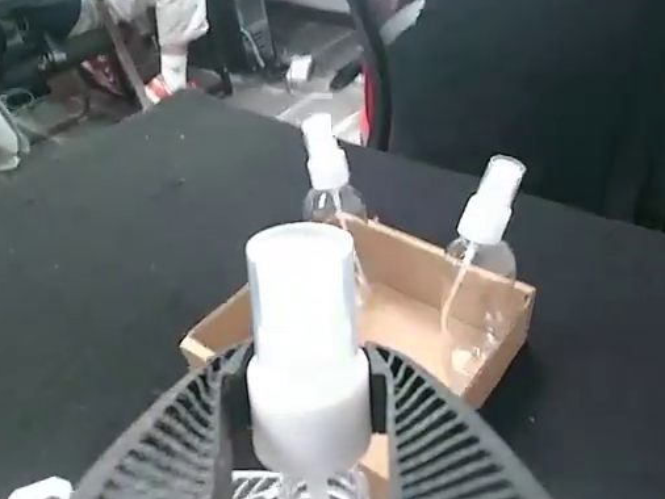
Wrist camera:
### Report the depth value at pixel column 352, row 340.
approx. 4.6 inches

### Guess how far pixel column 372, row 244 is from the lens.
approx. 15.6 inches

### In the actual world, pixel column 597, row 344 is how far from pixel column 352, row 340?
approx. 11.4 inches

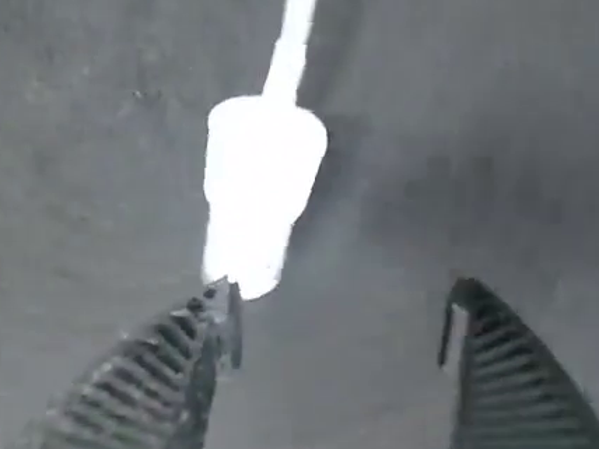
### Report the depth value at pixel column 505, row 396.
approx. 3.8 inches

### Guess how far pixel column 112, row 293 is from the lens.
approx. 6.9 inches

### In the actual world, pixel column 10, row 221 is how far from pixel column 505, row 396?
approx. 5.1 inches

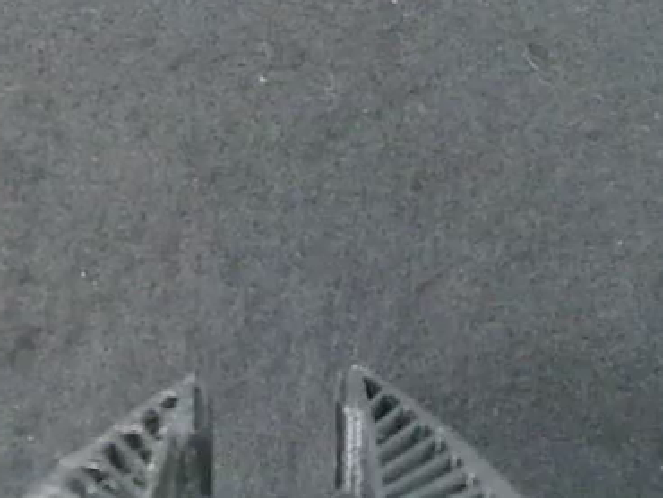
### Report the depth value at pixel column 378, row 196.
approx. 8.4 inches

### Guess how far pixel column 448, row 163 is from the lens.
approx. 8.5 inches

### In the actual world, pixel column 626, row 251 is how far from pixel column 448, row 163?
approx. 2.0 inches

